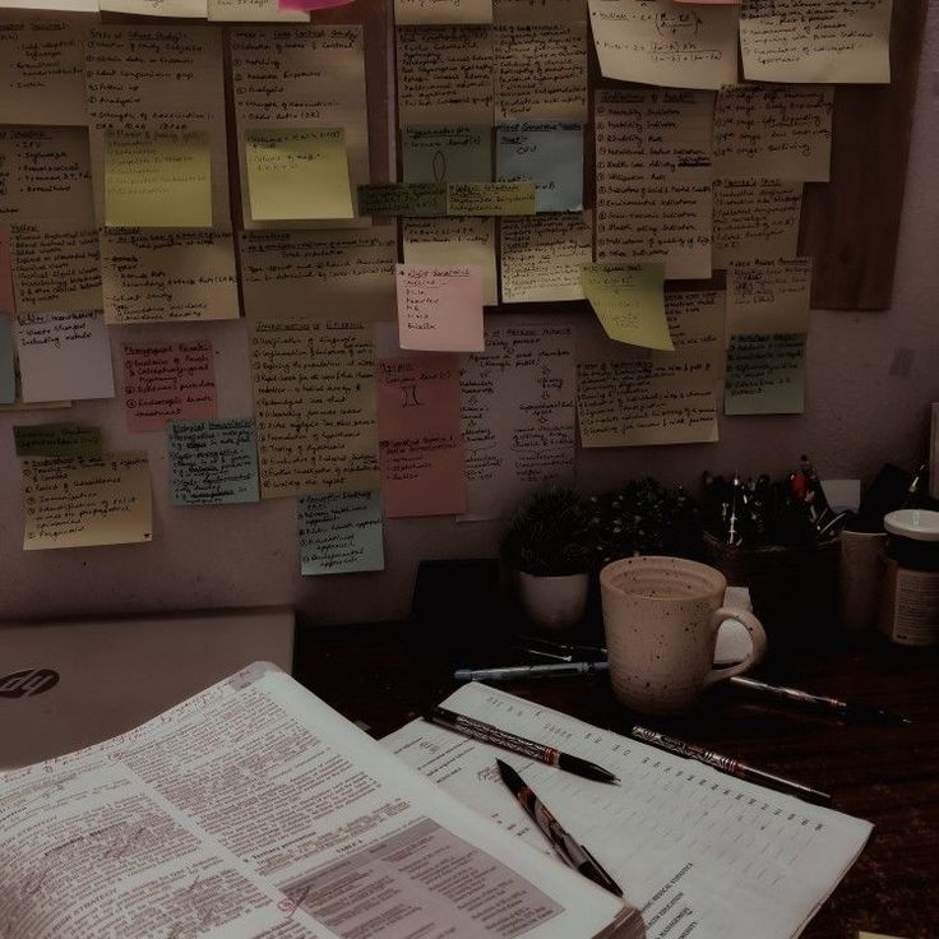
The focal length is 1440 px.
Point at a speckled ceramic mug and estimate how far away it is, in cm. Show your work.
Pixel: (667, 630)
Edge pixels: (651, 556), (684, 709)
Apparent size = √((684 − 651)² + (709 − 556)²) = 157 px
True size ≈ 10.7 cm
Depth = focal length × true size ÷ apparent size = 1440 × 10.7 ÷ 157 = 98.1 cm
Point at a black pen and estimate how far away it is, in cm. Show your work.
Pixel: (517, 745)
Edge pixels: (428, 712), (616, 781)
Apparent size = √((616 − 428)² + (781 − 712)²) = 200 px
True size ≈ 13.2 cm
Depth = focal length × true size ÷ apparent size = 1440 × 13.2 ÷ 200 = 95.0 cm
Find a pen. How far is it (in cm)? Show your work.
Pixel: (729, 766)
Edge pixels: (634, 730), (828, 801)
Apparent size = √((828 − 634)² + (801 − 730)²) = 207 px
True size ≈ 13.2 cm
Depth = focal length × true size ÷ apparent size = 1440 × 13.2 ÷ 207 = 91.8 cm
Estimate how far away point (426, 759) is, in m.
0.93
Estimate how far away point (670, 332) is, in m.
1.16
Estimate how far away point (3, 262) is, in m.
1.07
